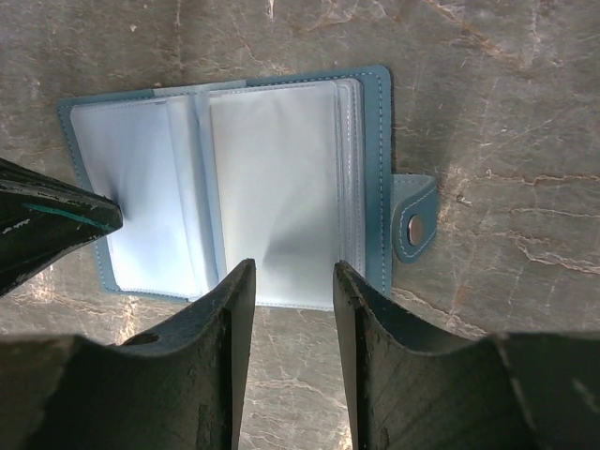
Q: how far left-right is the card holder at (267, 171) relative to the hand
A: I'd say 1.1 cm left.
Q: What's the remaining forward stroke to the card holder?
A: 3.7 cm in the pointing direction.
